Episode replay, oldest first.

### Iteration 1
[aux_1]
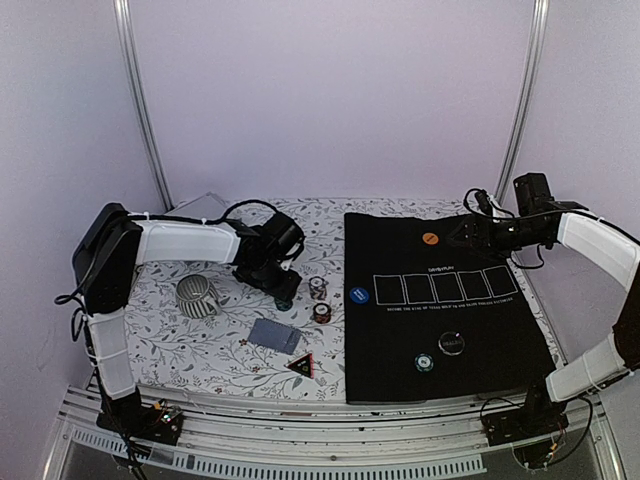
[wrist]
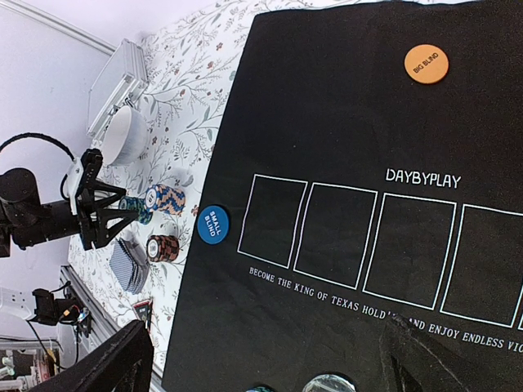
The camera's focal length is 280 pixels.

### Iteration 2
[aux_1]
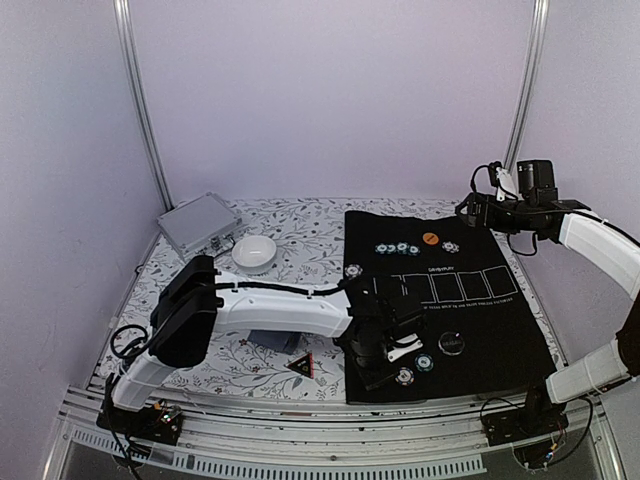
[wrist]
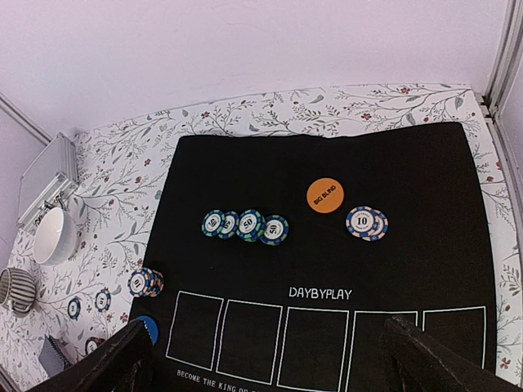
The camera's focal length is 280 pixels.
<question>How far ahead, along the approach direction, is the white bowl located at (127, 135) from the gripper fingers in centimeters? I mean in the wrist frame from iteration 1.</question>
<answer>37.9 cm</answer>
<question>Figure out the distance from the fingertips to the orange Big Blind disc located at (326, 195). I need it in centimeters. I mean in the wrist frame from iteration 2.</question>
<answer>27.5 cm</answer>
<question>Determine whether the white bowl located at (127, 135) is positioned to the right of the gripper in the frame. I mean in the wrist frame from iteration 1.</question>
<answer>no</answer>
